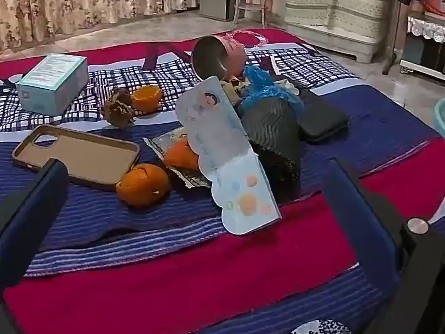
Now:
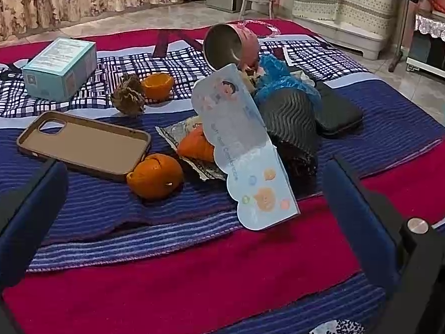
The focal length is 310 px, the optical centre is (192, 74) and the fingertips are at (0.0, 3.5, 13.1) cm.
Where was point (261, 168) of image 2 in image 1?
[244, 174]
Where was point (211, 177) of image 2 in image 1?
[196, 184]
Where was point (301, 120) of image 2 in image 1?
[282, 128]
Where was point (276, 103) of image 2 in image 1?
[258, 112]
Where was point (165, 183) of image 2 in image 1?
[152, 192]
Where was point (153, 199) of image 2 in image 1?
[141, 206]
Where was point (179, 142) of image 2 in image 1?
[166, 152]
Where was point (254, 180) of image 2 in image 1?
[237, 187]
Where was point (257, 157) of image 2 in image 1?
[240, 165]
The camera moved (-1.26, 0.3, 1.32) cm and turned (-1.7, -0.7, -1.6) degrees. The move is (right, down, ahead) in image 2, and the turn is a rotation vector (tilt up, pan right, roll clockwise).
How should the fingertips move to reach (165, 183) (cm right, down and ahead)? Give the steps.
Same point in image 1: (152, 192)
Lens distortion: too large to triangulate
Depth ~ 25.8 cm
Right of the camera ~ -2.4 cm
Down from the camera ~ 9.5 cm
Offset = (right, down, depth) - fingertips = (-2.4, 9.5, 25.8) - (0.0, 3.5, 13.1) = (-2.4, 6.0, 12.7) cm
If I closed now, would that point be between the fingertips? no
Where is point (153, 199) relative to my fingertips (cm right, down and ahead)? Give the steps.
Same point in image 1: (141, 206)
Lens distortion: too large to triangulate
Depth ~ 25.8 cm
Right of the camera ~ -3.4 cm
Down from the camera ~ 11.0 cm
Offset = (right, down, depth) - fingertips = (-3.4, 11.0, 25.8) - (0.0, 3.5, 13.1) = (-3.4, 7.5, 12.7) cm
If I closed now, would that point be between the fingertips? no
